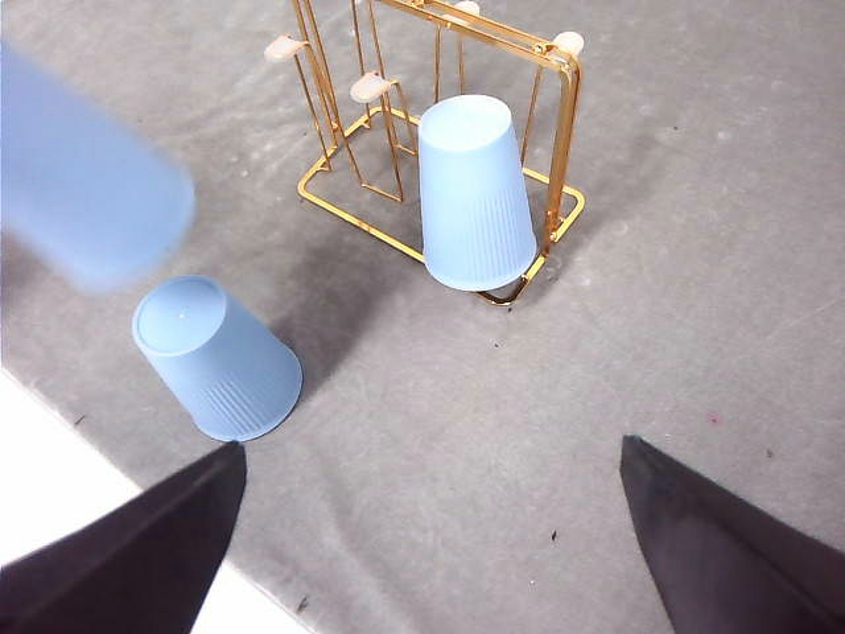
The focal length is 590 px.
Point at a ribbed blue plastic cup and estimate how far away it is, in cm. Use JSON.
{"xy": [230, 373], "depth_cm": 36.6}
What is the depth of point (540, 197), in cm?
50.9
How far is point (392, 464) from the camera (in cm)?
40.3
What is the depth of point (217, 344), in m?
0.35
